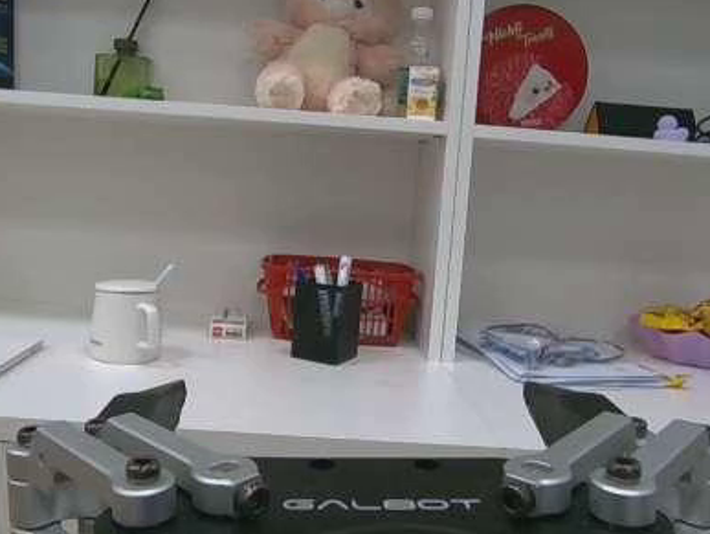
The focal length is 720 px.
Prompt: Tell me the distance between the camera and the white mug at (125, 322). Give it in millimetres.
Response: 896 millimeters

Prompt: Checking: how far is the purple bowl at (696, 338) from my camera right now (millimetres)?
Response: 1125 millimeters

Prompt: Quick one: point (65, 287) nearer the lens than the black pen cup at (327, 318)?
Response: nope

